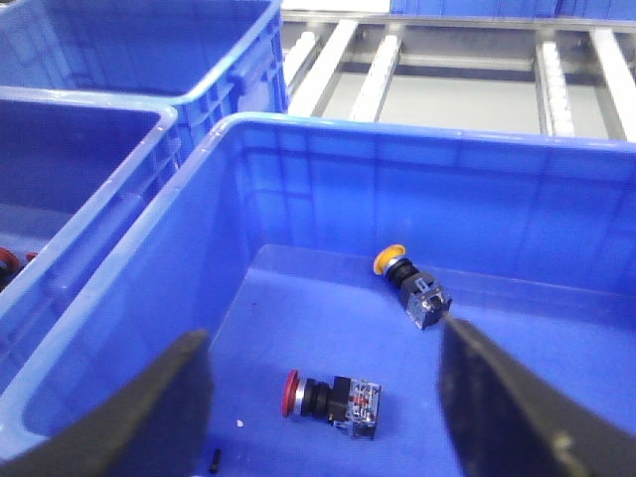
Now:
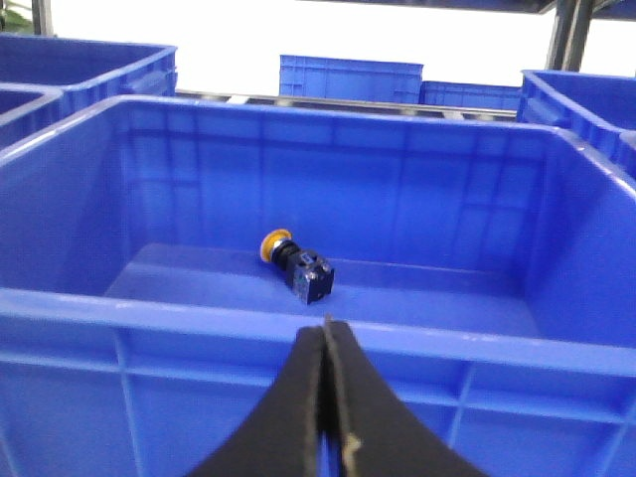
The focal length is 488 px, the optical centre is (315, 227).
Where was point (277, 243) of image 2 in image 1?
[392, 262]
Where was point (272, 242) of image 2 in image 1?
[387, 260]
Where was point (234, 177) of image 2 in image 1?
[347, 192]
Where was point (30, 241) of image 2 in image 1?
[165, 302]
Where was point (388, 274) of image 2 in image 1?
[509, 293]
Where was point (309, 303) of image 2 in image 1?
[424, 328]
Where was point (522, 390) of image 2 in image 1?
out of view
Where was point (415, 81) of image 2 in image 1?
out of view
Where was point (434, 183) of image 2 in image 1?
[575, 207]
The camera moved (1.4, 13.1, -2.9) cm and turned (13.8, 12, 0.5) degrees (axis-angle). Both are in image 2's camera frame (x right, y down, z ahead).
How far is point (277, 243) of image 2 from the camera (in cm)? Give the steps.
In image 1: (392, 262)
Lens distortion: small
With the camera's turn undone = (392, 262) rotated by (-13.8, -12, -0.5) degrees = (291, 384)
Parallax in y = 384 − 243 = 141 px
Pixels from centre = 384 − 227 = 157 px
Depth = (focal length × move down − pixels from centre × move ahead) / parallax = (488 × 13.1 − 157 × (-2.9)) / 141 = (6392.8 − (-455.3)) / 141 = 6848.1 / 141 = 48.6 cm
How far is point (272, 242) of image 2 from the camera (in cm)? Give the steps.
In image 1: (387, 260)
Lens distortion: small
With the camera's turn undone = (387, 260) rotated by (-13.8, -12, -0.5) degrees = (286, 382)
Parallax in y = 382 − 242 = 140 px
Pixels from centre = 382 − 227 = 155 px
Depth = (focal length × move down − pixels from centre × move ahead) / parallax = (488 × 13.1 − 155 × (-2.9)) / 140 = (6392.8 − (-449.5)) / 140 = 6842.3 / 140 = 48.9 cm
